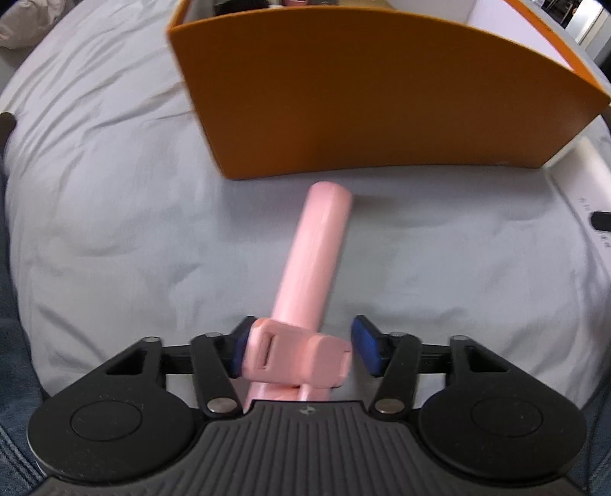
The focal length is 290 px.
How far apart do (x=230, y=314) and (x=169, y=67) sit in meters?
0.24

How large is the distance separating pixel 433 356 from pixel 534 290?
14.9cm

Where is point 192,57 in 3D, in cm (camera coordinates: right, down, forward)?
(-4.3, -7.5, 8.2)

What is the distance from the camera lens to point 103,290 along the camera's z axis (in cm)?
15.4

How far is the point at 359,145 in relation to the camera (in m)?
0.15

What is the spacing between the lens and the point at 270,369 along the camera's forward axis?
0.353 feet

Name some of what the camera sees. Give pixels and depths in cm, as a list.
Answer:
- pink stick (313,263): 14.2 cm
- grey bedsheet (115,229): 16.4 cm

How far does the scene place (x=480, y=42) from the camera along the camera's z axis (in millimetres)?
75

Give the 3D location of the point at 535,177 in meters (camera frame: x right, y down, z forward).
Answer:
(0.211, -0.074, 0.196)

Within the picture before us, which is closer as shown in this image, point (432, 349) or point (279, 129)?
point (432, 349)

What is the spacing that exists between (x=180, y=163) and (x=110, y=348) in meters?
0.13

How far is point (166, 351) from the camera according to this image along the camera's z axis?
89 millimetres

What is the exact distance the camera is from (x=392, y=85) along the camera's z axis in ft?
0.35

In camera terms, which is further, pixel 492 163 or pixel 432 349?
pixel 492 163

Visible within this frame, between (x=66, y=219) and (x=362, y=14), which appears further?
(x=66, y=219)

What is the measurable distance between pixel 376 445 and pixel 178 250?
154 millimetres

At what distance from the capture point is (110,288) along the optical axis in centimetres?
15.5

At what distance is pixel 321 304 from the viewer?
0.466ft
